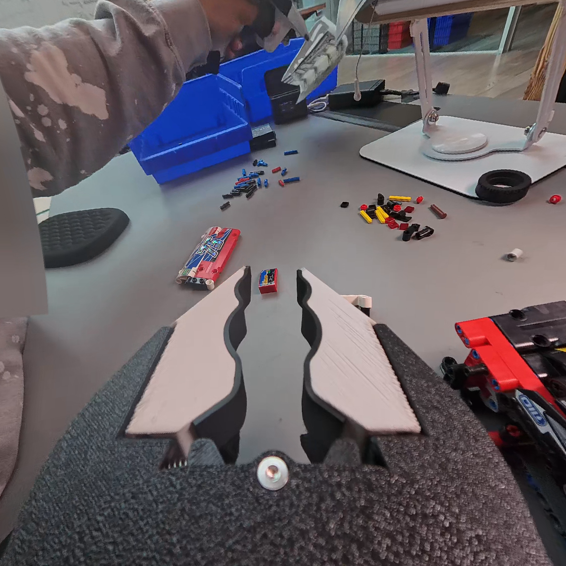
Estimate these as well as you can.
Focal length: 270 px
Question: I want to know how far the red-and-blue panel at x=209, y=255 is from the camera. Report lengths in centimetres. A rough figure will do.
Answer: 31

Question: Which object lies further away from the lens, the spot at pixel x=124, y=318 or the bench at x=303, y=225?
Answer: bench at x=303, y=225

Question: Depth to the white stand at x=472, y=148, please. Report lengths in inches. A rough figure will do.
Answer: 14

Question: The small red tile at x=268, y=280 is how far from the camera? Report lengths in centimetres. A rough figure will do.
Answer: 26

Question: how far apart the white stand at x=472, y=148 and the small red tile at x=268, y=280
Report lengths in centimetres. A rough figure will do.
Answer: 31

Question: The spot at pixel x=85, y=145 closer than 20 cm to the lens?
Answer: no

